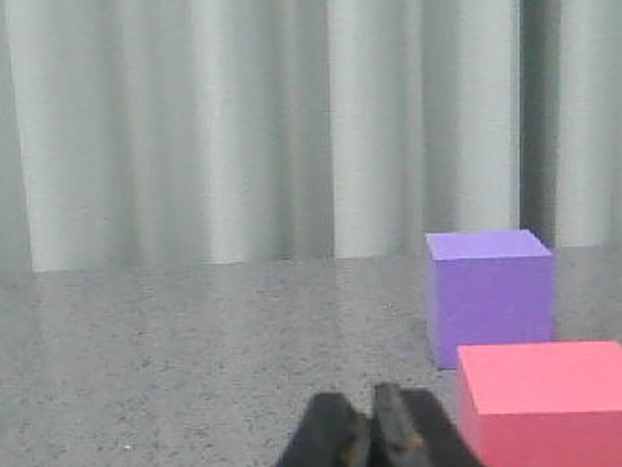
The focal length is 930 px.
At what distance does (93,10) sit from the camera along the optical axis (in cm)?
71.2

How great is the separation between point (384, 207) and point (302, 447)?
0.630 metres

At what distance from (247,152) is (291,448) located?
62.7 cm

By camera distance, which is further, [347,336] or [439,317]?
[347,336]

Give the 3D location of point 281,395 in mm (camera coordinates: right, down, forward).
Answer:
(-14, 81, 463)

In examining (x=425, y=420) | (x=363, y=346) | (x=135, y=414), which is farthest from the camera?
(x=363, y=346)

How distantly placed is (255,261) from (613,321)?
0.298 meters

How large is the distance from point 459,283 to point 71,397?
0.675 ft

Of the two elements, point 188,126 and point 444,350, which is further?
point 188,126

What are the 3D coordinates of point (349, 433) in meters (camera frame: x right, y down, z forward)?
(0.004, 0.023, 0.106)

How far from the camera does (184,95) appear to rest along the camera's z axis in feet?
2.364

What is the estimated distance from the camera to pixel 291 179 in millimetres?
748

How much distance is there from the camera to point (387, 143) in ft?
2.362

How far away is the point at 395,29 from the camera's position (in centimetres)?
70.4

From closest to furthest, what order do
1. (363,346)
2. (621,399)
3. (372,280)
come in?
(621,399) < (363,346) < (372,280)

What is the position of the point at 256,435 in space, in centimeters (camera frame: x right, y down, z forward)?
(-2.4, 9.1, 42.1)

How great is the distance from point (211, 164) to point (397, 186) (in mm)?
145

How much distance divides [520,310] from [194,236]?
33.8cm

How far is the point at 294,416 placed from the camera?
44.0cm

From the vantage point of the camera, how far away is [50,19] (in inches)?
27.52

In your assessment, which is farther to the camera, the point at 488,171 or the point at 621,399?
the point at 488,171

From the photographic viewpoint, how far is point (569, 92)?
0.706 meters

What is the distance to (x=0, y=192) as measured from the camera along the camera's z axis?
75.0cm
